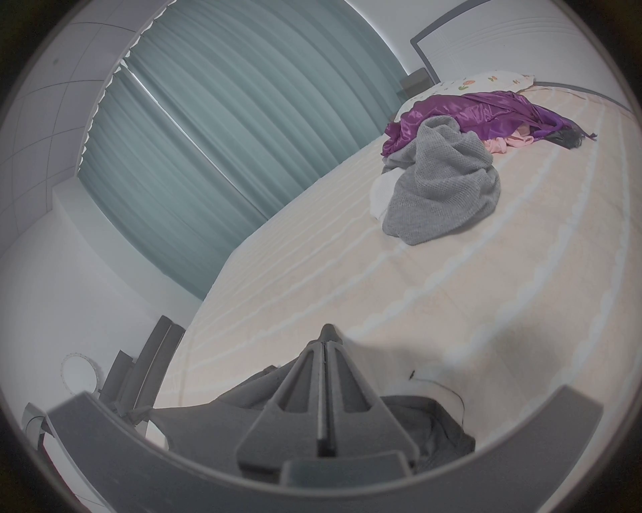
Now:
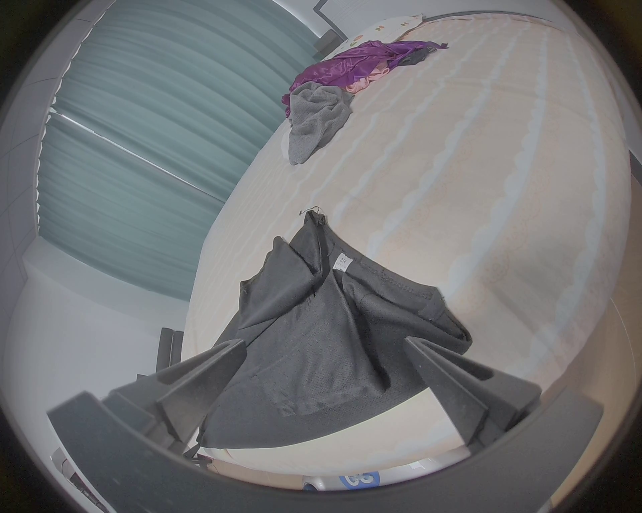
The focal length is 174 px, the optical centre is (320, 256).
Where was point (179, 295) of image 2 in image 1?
[192, 289]
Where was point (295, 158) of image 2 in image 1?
[401, 231]
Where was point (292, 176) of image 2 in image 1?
[390, 261]
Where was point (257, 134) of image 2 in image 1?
[320, 159]
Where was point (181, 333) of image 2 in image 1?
[179, 330]
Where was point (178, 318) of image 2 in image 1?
[183, 311]
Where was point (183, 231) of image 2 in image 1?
[215, 232]
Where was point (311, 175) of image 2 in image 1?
[440, 292]
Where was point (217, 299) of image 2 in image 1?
[220, 374]
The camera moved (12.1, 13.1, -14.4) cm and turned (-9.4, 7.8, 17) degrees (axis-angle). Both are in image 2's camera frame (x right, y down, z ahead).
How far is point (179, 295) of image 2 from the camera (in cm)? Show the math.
Match in image 1: (192, 289)
Lens distortion: too large to triangulate
Depth: about 206.5 cm
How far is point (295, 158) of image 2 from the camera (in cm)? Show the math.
Match in image 1: (401, 231)
Lens distortion: too large to triangulate
Depth: about 37.4 cm
